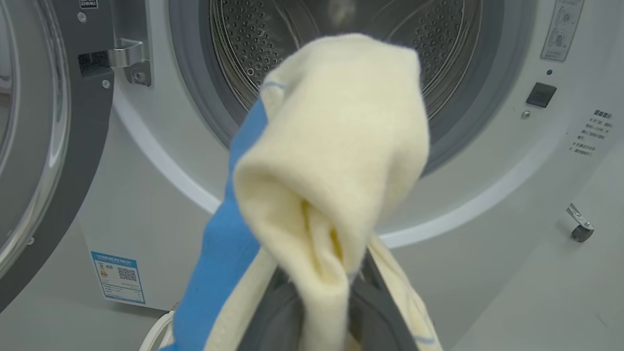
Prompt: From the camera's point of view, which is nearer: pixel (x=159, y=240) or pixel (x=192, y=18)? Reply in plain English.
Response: Pixel (x=192, y=18) is nearer.

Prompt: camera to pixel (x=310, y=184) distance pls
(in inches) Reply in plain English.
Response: The camera is 3 in from pixel (x=310, y=184).

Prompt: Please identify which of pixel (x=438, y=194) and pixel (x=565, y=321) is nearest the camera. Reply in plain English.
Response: Pixel (x=438, y=194) is nearer.

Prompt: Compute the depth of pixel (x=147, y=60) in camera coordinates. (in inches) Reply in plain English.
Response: The depth is 13 in.

